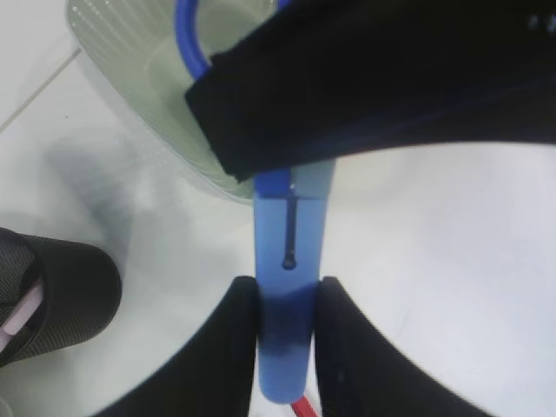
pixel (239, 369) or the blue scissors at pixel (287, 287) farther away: The blue scissors at pixel (287, 287).
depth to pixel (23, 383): 13.1 inches.
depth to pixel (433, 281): 13.0 inches.
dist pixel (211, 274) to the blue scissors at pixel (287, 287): 9.6 inches.
